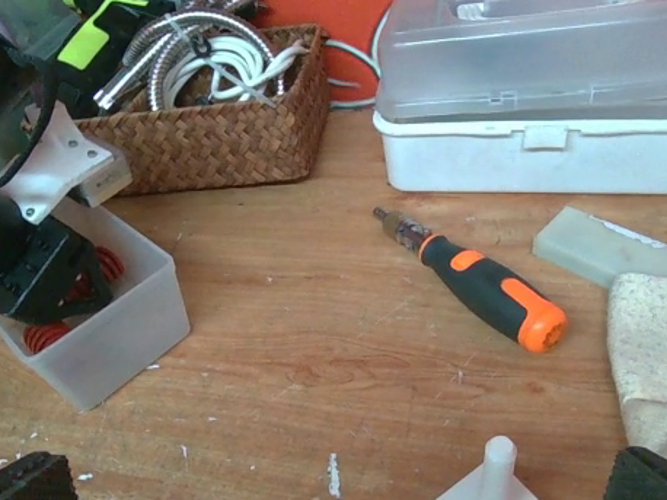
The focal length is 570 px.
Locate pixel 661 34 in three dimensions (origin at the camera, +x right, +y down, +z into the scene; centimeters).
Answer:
(22.4, -14.6, 38.9)

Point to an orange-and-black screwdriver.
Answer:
(485, 277)

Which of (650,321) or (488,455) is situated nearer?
(488,455)

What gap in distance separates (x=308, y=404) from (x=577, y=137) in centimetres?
28.5

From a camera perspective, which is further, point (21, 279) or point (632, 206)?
point (632, 206)

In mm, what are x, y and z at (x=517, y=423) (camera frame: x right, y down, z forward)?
(110, 103, 331)

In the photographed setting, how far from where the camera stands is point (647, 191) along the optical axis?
459 millimetres

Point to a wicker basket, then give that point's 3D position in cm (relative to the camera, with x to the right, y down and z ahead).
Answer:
[201,126], at (-11.4, -10.6, 49.5)

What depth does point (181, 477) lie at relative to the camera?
1.091ft

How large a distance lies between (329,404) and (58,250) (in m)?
0.196

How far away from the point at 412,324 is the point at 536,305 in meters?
0.088

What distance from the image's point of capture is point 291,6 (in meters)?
0.613

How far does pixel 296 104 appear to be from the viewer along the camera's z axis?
48.9 centimetres

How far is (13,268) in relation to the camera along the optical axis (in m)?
0.351

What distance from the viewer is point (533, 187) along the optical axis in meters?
0.477

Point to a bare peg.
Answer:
(500, 464)

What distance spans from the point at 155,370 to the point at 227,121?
21.9cm

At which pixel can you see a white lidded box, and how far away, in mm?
[558, 80], 416 mm

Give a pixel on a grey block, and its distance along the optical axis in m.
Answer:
[609,244], 0.405 m

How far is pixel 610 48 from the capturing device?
40.0 centimetres

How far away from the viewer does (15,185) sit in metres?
0.350

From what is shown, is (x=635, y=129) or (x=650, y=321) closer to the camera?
(x=650, y=321)
